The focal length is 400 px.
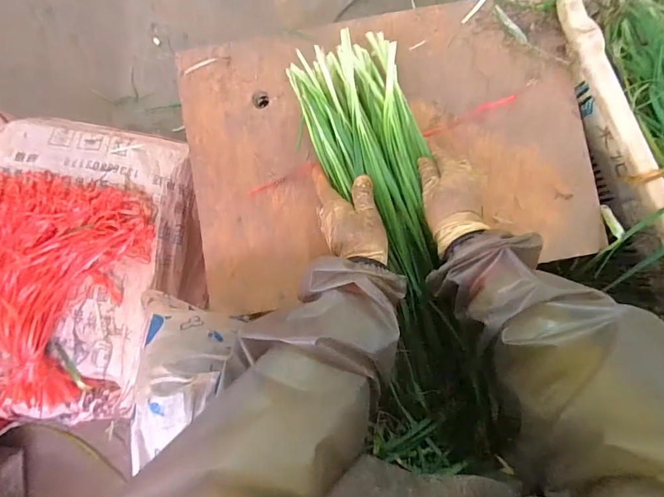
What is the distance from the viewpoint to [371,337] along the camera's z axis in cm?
33.9

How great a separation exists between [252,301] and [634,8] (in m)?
0.664

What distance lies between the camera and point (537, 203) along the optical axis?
491 mm

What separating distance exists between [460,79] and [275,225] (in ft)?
1.032

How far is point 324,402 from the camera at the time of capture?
32.4 cm

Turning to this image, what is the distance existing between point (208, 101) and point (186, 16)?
497 mm

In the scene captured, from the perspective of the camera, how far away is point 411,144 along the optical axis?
46.0cm

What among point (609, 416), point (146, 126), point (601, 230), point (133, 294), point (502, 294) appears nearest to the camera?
point (609, 416)

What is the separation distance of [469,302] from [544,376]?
0.302ft

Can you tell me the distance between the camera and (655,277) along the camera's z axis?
528mm

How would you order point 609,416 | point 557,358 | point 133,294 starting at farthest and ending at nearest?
point 133,294 → point 557,358 → point 609,416

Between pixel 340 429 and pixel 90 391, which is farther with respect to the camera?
pixel 90 391

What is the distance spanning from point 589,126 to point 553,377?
0.392m

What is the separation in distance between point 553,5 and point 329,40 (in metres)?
0.295

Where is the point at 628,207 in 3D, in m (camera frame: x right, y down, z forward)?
(0.407, -0.056, 0.517)

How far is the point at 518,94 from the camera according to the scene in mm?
498

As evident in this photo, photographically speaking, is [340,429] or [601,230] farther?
[601,230]

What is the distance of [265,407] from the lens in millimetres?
316

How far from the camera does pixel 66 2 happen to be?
3.065ft

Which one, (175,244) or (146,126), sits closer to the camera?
(175,244)

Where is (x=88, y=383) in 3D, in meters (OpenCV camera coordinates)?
(-0.403, 0.225, 0.702)

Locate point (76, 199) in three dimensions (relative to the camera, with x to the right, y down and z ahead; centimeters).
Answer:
(-39.5, -7.7, 64.3)

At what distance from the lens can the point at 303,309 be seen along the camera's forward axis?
1.267 feet
